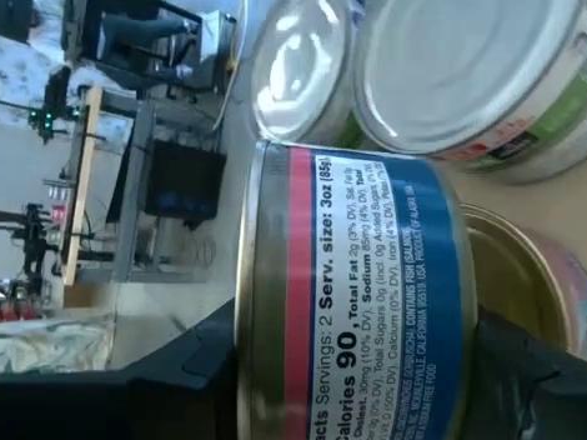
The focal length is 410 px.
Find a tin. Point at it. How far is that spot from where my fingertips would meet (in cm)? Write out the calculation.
Where the fingertips would meet: at (346, 299), depth: about 11.0 cm
Tin: at (357, 291), depth: about 7.2 cm
Forward = object depth - fingertip depth = 7.2 - 11.0 = -3.8 cm
Right of the fingertips: about -0.2 cm
Down from the fingertips: about -0.8 cm
Straight-line distance = sqrt(forward^2 + right^2 + down^2) = sqrt((-3.8)^2 + (-0.2)^2 + (-0.8)^2) = 3.9 cm
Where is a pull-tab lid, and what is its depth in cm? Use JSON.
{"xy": [304, 38], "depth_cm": 19.2}
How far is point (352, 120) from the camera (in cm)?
18.9
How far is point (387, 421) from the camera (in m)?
0.074
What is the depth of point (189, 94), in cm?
288.8
